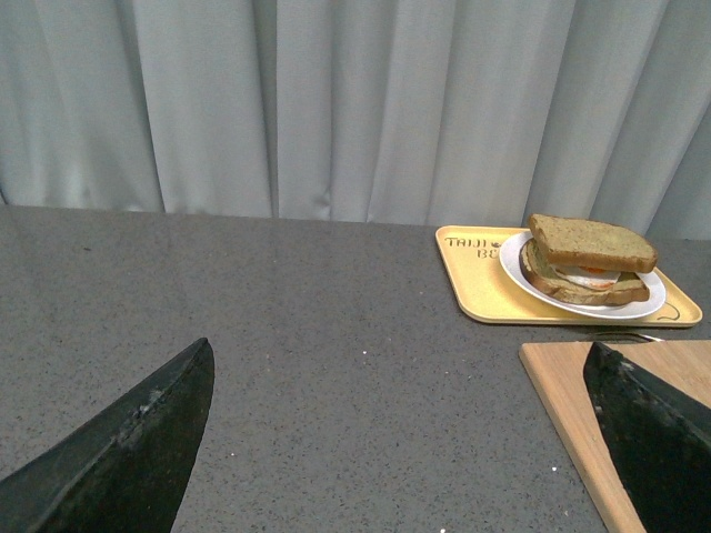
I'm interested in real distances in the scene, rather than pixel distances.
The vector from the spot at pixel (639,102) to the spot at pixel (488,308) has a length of 40.6 cm.
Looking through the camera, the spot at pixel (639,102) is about 65.3 cm away.
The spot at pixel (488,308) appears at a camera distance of 55.2 cm.
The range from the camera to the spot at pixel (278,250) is 64.8 cm.
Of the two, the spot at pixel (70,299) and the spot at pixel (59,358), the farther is the spot at pixel (70,299).
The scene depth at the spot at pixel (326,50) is 58.9 cm.
